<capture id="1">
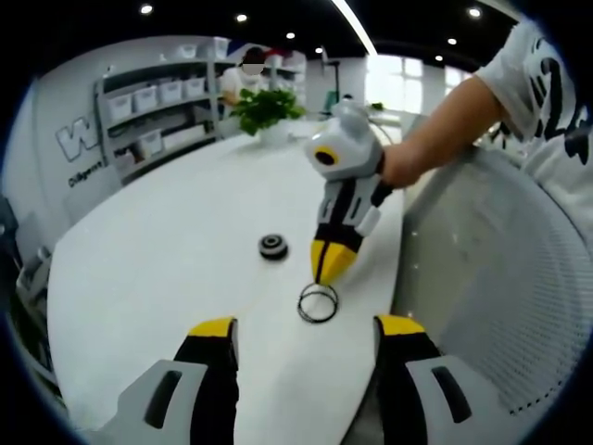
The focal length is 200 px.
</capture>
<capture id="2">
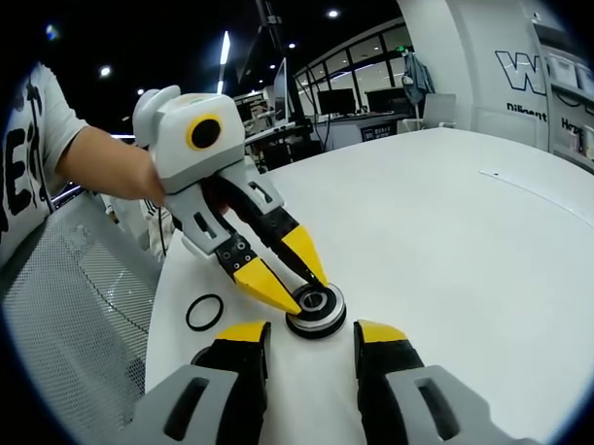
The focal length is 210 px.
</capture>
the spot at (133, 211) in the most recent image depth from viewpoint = 34.9 inches
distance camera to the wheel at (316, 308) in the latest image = 4.9 inches
